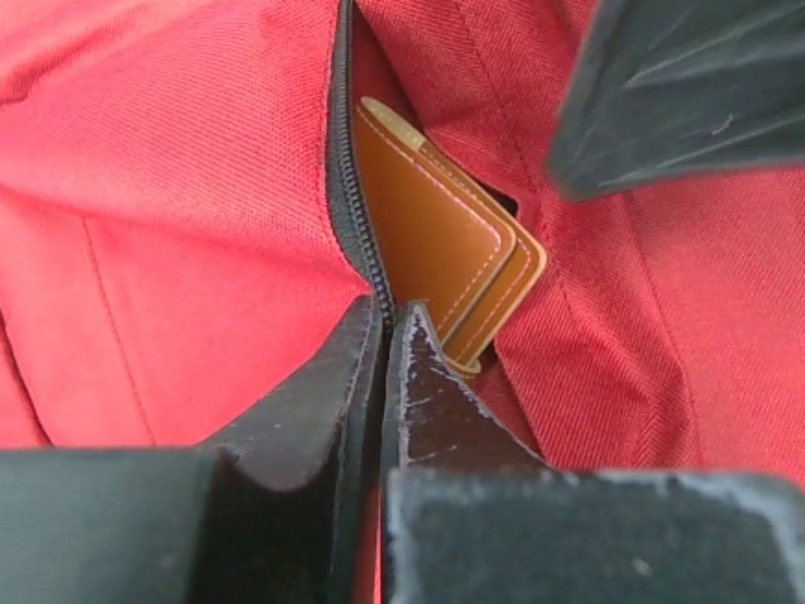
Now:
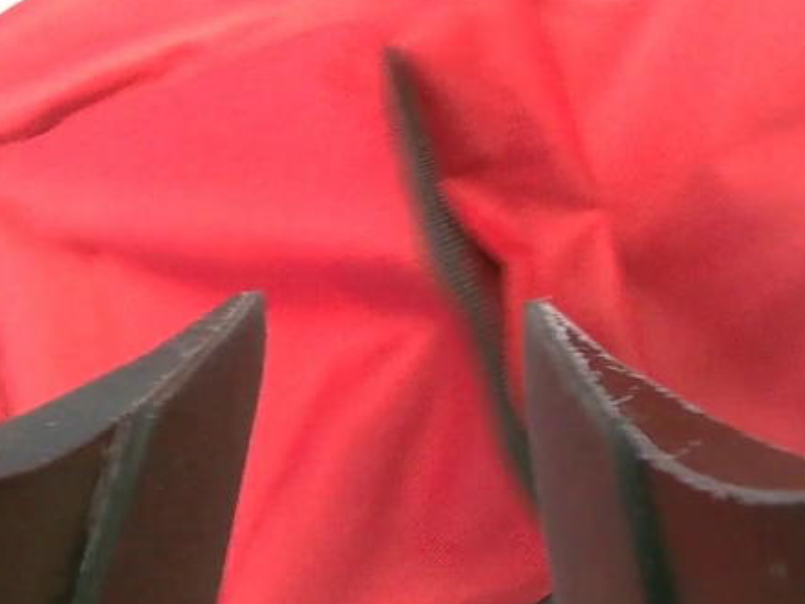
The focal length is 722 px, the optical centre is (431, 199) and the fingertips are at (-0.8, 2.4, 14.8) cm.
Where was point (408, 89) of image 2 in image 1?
[357, 36]
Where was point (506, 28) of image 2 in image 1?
out of view
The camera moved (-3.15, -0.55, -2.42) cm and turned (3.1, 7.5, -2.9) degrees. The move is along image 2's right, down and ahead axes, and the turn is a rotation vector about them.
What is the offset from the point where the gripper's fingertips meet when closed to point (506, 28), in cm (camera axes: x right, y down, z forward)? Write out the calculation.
Same point in image 1: out of view, so can't triangulate
Depth by eye ≈ 22.3 cm
Right of the camera = (x − centre x) × depth ÷ focal length = (506 − 431) × 22.3 ÷ 722 = 2.3 cm
Down from the camera = (y − centre y) × depth ÷ focal length = (28 − 199) × 22.3 ÷ 722 = -5.3 cm
Offset = (right, down, depth) − fingertips = (2.3, -5.3, 22.3) − (-0.8, 2.4, 14.8) = (3.1, -7.7, 7.5) cm
Between the fingers? no
